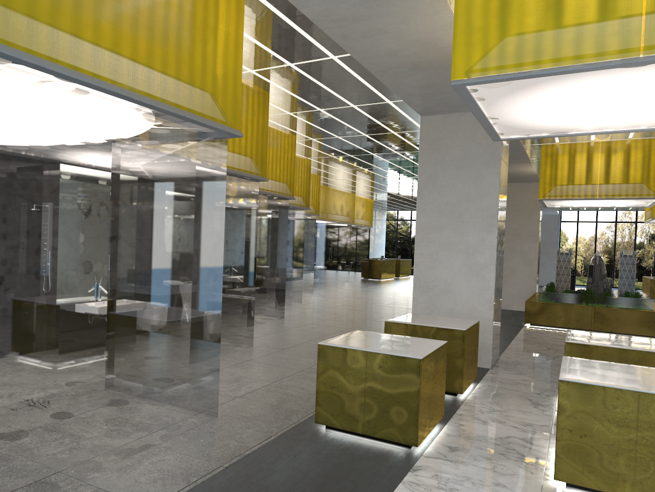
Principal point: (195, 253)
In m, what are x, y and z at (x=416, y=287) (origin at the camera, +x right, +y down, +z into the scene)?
(4.93, 0.74, 12.18)

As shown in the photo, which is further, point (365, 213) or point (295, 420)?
point (365, 213)

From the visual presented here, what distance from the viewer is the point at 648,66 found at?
493cm

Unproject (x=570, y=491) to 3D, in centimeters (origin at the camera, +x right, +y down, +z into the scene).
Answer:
(384, 243, 560)

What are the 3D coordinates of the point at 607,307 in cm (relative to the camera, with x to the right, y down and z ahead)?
(1271, 165, 1683)

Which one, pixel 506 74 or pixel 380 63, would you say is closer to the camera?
pixel 506 74

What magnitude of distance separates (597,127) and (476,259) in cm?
456

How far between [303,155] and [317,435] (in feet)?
51.9

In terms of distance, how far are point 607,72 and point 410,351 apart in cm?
355

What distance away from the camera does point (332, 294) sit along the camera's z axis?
89.5ft

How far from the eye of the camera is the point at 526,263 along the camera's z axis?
2276 centimetres

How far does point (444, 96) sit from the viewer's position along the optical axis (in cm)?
1047

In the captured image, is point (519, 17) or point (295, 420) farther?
point (295, 420)

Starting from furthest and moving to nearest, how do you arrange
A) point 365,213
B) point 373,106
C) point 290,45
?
1. point 365,213
2. point 373,106
3. point 290,45

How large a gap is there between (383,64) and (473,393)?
5.71 meters

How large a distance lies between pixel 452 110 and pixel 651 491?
8.30m

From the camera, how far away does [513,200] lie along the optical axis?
75.5ft

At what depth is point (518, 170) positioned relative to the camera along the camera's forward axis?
19.4m

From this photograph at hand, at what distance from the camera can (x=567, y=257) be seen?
19.3 m

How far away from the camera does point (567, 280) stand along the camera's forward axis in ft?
62.9

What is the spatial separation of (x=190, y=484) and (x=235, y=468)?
0.64 metres

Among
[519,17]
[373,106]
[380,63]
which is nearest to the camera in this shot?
[519,17]

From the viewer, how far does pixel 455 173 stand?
1172cm
